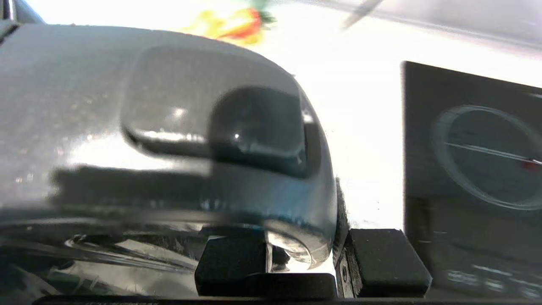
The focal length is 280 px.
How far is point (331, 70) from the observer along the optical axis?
0.544 m

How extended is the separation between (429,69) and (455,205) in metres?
0.289

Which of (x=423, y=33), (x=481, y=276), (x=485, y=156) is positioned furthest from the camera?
(x=423, y=33)

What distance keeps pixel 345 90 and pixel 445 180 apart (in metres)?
0.230

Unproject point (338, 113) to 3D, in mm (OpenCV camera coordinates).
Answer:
(120, -76, 491)

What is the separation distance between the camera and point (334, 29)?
594mm

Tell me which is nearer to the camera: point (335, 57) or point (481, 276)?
point (481, 276)

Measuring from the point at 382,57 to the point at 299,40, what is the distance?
6.93 inches

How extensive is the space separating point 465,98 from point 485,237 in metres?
0.266

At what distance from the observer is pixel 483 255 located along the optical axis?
0.374 metres

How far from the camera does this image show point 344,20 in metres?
0.609

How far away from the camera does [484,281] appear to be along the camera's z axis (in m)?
0.358

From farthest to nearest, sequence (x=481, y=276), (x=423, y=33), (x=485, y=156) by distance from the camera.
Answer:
(x=423, y=33), (x=485, y=156), (x=481, y=276)

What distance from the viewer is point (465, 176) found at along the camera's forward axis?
433 mm

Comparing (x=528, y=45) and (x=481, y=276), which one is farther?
(x=528, y=45)

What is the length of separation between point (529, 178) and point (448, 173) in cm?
13.2

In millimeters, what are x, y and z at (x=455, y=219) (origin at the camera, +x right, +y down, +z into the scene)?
(270, 94, 398)

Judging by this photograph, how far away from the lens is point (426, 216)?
40.0 cm

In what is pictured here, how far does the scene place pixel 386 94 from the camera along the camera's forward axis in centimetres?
51.6

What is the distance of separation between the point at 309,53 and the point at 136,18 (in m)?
0.391

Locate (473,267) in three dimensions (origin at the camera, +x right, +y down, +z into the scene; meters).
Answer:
(0.273, 0.151, 0.366)

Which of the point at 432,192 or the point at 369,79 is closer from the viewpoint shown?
the point at 432,192

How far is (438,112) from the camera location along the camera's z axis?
0.494 meters
